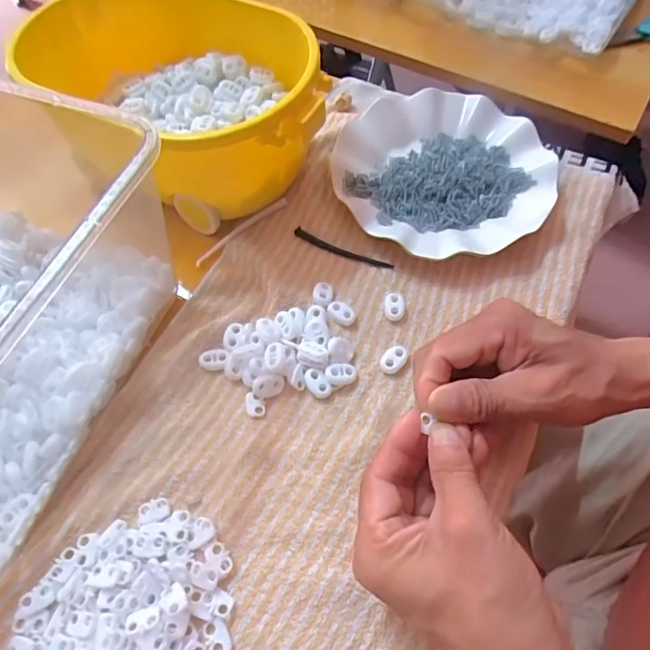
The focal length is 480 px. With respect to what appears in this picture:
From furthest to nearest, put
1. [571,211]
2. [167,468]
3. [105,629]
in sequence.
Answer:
[571,211]
[167,468]
[105,629]

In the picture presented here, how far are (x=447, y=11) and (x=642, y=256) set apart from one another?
28.76 inches

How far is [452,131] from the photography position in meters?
0.456

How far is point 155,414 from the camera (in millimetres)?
328

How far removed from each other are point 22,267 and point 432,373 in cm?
31.1

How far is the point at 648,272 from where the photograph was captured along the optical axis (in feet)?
3.345

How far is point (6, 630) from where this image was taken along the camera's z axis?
0.878ft

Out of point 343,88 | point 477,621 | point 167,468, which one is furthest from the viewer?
point 343,88

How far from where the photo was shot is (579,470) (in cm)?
38.0

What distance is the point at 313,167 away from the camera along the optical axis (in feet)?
1.439

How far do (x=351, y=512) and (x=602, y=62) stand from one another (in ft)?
1.755

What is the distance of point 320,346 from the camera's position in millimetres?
337

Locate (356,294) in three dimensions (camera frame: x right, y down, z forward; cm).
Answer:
(2.4, -2.3, 37.0)

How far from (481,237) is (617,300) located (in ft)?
2.753

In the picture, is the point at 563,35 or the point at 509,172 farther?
the point at 563,35

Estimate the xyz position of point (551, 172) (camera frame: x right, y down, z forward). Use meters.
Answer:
(0.188, -0.127, 0.400)

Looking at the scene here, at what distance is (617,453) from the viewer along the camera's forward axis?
0.372 metres

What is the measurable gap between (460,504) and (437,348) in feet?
0.286

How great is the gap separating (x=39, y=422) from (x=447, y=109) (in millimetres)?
426

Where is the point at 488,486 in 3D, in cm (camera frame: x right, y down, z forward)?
(10.1, 10.0, 29.8)

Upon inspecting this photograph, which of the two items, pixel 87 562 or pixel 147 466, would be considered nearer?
pixel 87 562

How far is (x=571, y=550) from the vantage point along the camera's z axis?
1.274 ft

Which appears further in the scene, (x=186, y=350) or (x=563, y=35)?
(x=563, y=35)
